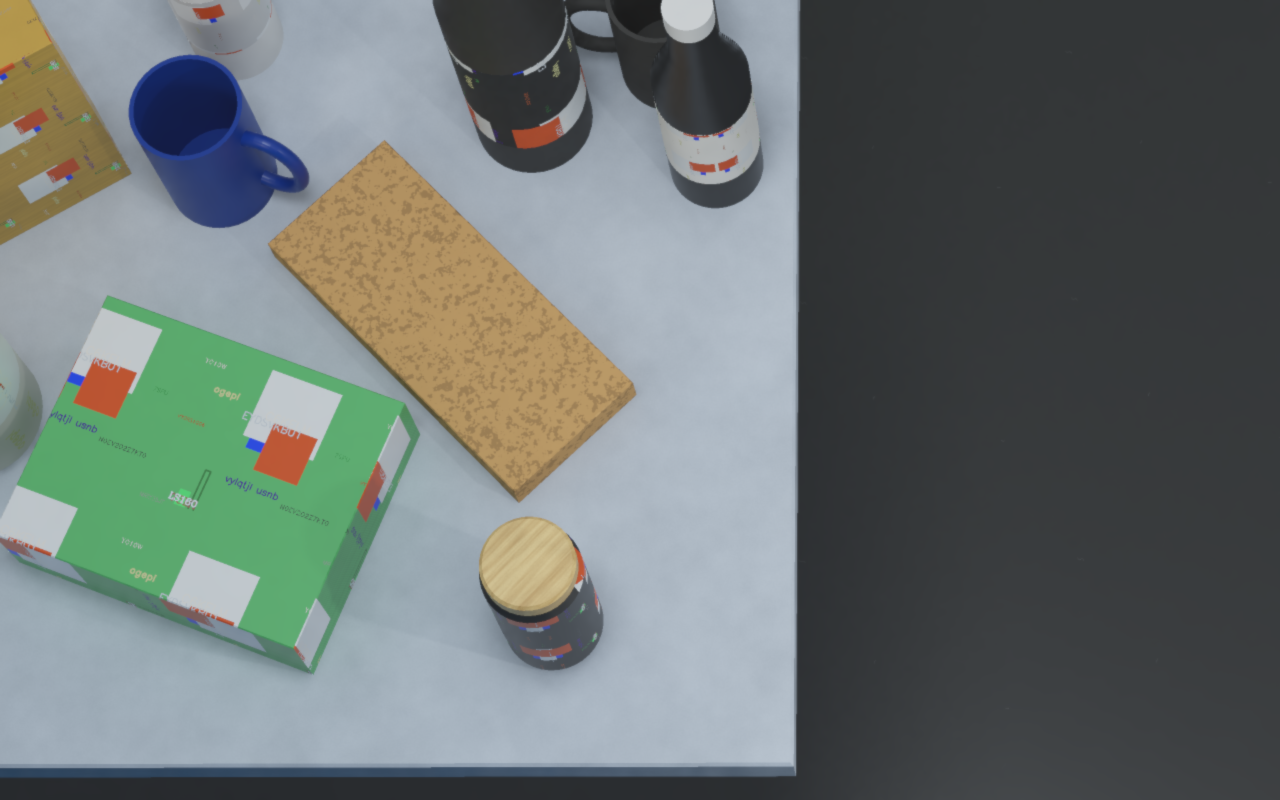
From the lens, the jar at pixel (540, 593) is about 1.92 metres away.
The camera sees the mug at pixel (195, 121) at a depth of 2.16 metres.
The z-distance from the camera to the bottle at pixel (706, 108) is 2.00 metres.
